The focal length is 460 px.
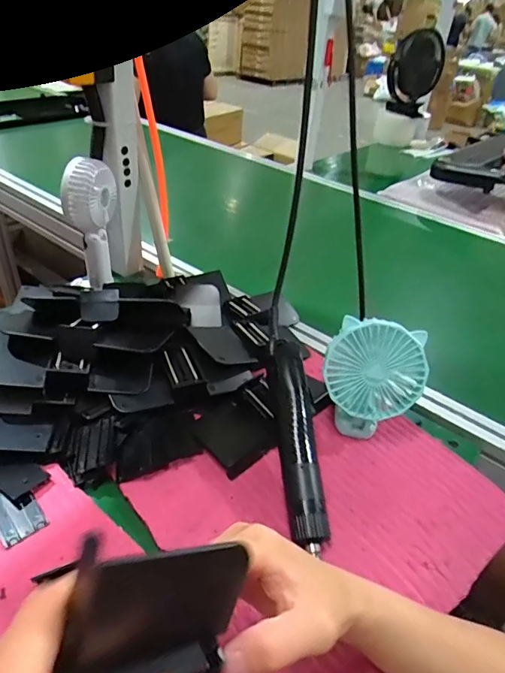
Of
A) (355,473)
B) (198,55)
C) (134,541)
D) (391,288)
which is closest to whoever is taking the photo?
(134,541)

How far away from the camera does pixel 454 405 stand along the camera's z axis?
0.556 metres

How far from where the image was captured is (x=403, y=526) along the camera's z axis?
1.362ft

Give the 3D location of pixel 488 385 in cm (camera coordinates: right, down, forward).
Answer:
(59.9, 12.5, 116.5)

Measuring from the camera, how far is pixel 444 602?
37.2cm

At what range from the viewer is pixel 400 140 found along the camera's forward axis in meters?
1.589

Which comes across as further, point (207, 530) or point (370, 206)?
point (370, 206)

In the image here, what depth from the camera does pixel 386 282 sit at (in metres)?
1.326

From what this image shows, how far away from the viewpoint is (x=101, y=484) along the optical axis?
0.434 m

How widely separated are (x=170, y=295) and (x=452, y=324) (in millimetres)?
874

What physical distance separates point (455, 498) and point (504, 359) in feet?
2.407

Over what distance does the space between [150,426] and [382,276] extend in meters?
1.024

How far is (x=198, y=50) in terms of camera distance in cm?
188.0

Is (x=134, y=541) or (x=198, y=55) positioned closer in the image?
(x=134, y=541)

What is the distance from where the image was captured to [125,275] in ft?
2.437

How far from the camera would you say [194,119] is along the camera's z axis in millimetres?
2026

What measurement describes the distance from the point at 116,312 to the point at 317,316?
1166 millimetres

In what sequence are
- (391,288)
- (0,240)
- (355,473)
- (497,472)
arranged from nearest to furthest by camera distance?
1. (355,473)
2. (497,472)
3. (0,240)
4. (391,288)

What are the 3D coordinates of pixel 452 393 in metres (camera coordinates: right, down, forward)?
(0.570, 0.162, 1.309)

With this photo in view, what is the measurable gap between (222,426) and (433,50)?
146.1 centimetres

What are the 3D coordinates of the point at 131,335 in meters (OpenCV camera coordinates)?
(-0.129, -0.001, 0.489)

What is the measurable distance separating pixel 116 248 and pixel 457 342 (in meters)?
0.923

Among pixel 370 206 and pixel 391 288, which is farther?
pixel 391 288
